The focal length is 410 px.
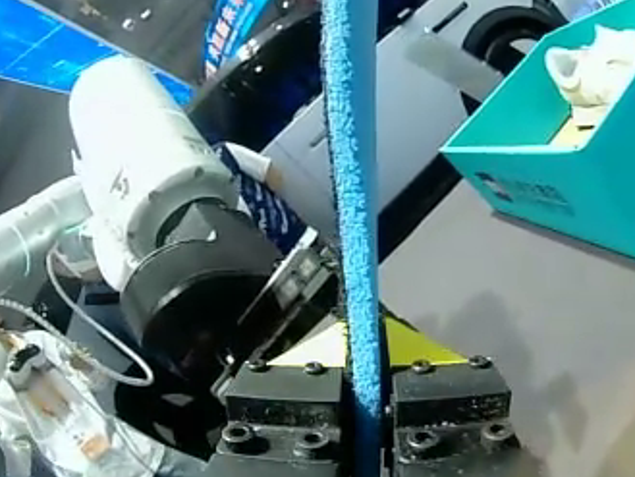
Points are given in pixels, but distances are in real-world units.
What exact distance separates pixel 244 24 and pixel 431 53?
5856 millimetres

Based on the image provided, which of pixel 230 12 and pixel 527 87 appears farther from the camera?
pixel 230 12

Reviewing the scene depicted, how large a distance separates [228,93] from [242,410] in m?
2.747

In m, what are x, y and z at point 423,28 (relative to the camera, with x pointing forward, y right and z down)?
(2.364, 0.680, -1.374)

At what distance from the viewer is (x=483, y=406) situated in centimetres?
7.5

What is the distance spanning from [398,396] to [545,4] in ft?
10.877

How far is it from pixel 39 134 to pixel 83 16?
1960 millimetres

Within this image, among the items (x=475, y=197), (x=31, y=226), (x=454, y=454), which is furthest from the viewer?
(x=475, y=197)

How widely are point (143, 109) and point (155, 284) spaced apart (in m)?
0.163

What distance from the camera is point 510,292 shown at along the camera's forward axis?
448 mm

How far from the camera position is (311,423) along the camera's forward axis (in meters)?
0.079

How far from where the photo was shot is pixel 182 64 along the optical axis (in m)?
5.918

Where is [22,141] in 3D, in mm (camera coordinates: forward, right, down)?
(5300, -4902, -1311)

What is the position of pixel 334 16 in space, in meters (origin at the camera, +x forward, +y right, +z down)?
(0.065, 0.002, -0.039)

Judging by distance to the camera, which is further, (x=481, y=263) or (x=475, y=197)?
(x=475, y=197)

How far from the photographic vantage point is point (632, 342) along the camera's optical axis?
24.7cm

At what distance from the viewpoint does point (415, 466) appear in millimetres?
66

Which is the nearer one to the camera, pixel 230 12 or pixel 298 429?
pixel 298 429

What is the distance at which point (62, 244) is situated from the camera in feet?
1.879

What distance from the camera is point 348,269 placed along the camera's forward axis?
0.082 m

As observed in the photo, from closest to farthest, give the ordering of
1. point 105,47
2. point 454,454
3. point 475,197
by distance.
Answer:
point 454,454, point 475,197, point 105,47

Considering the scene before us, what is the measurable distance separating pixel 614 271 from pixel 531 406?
0.150m

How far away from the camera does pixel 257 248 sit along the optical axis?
254 mm
